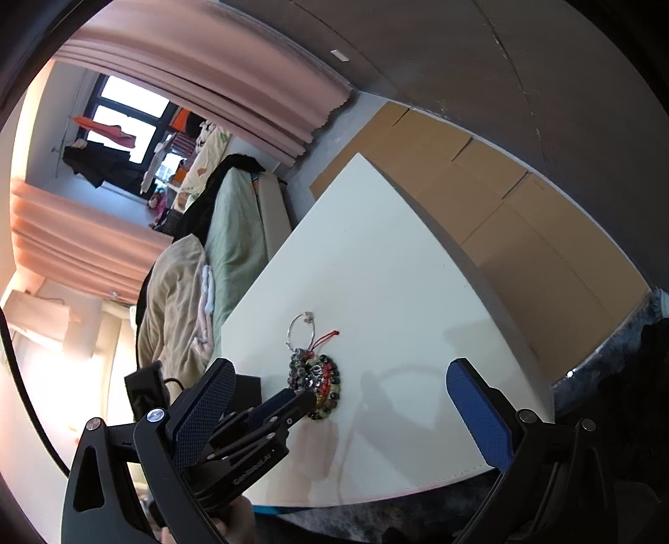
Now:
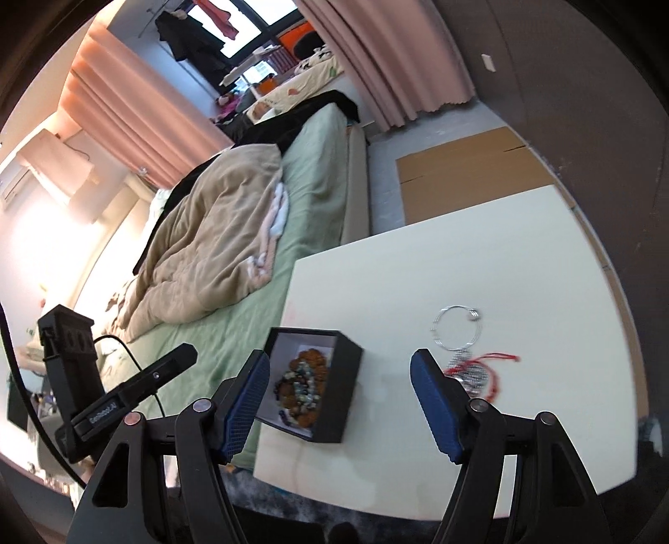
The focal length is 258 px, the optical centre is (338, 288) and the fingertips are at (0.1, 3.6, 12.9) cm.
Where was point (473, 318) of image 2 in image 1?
[308, 319]
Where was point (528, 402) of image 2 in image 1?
[356, 370]
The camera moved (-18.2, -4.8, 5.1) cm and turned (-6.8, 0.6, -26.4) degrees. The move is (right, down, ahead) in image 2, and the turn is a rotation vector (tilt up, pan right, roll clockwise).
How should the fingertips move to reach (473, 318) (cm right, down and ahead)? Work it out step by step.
Same point in image 1: (308, 319)
Lens distortion: too large to triangulate
Estimated depth ≈ 24.4 cm
Right of the camera ≈ 14.2 cm
Down from the camera ≈ 3.2 cm
From the fingertips = (right, down, depth) - fingertips = (14.2, 3.2, 24.4) - (0.1, 3.6, 12.9) = (14.1, -0.4, 11.5) cm
Would the fingertips close on that exact spot? no
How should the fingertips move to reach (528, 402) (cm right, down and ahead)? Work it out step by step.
Same point in image 1: (356, 370)
Lens distortion: too large to triangulate
Estimated depth ≈ 16.8 cm
Right of the camera ≈ 17.1 cm
Down from the camera ≈ 10.3 cm
From the fingertips = (right, down, depth) - fingertips = (17.1, 10.3, 16.8) - (0.1, 3.6, 12.9) = (17.0, 6.7, 3.9) cm
Would the fingertips close on that exact spot? no
